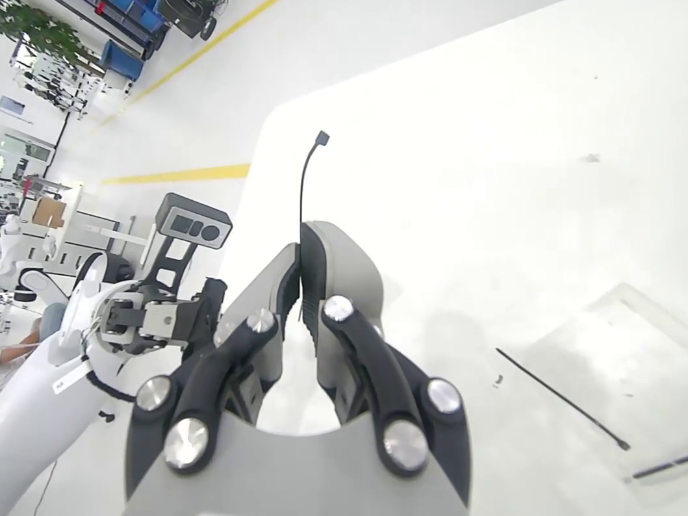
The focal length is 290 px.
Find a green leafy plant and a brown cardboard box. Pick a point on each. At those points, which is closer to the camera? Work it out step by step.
Green leafy plant: at (8, 16), depth ≈ 390.1 cm
Brown cardboard box: at (49, 211), depth ≈ 241.0 cm
Compare the depths: 241.0 < 390.1
Closer: brown cardboard box
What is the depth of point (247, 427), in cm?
6.2
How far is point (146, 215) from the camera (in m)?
2.998
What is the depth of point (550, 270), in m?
0.248
